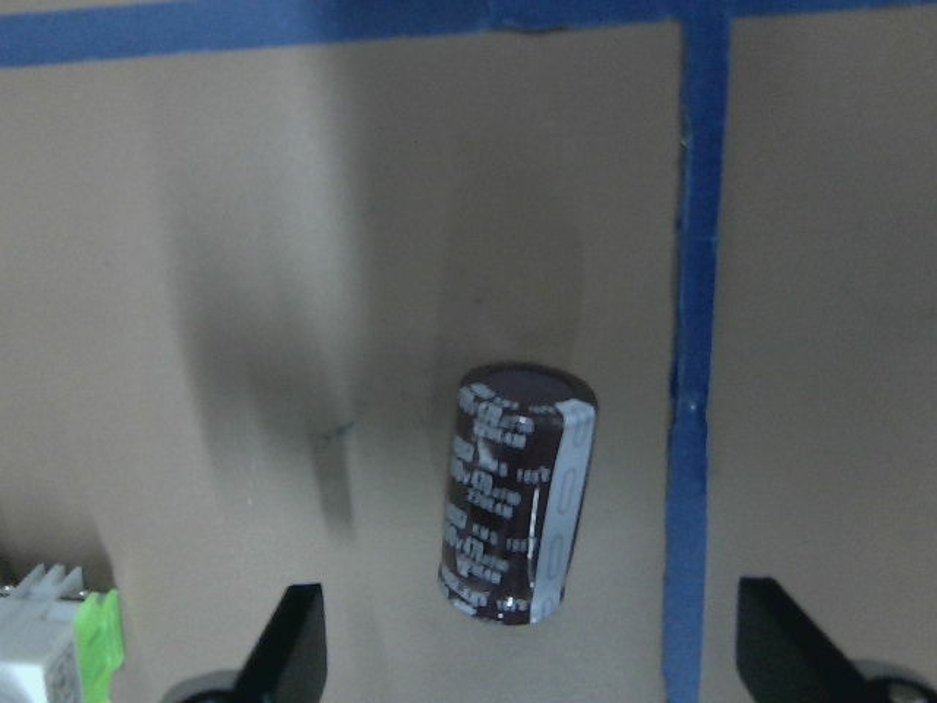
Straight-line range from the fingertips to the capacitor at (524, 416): 52 mm.
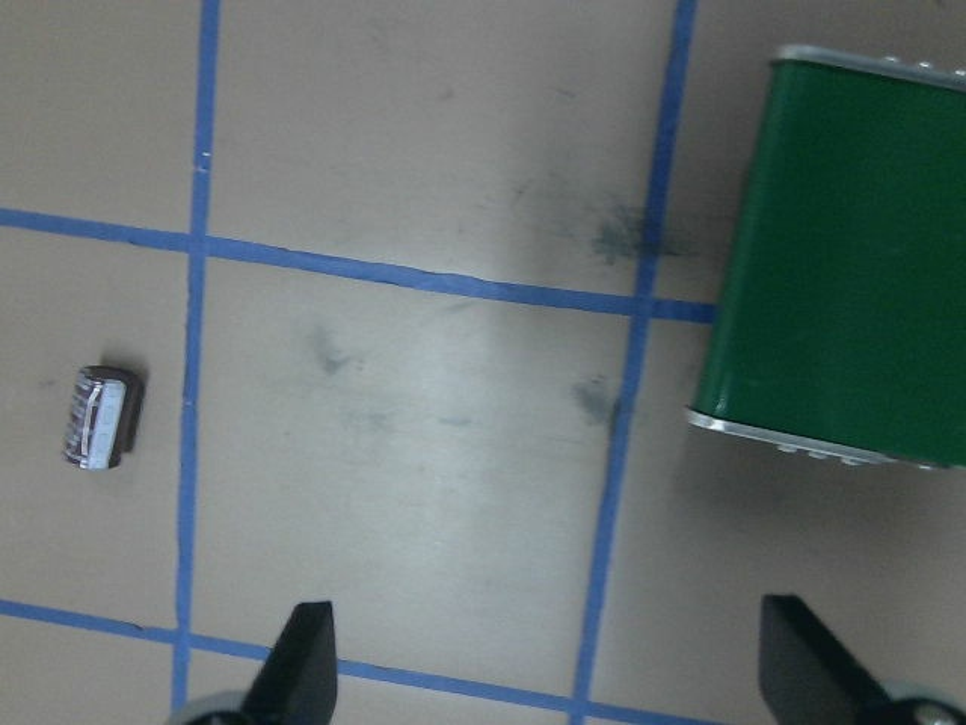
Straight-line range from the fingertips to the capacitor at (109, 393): 303 mm.
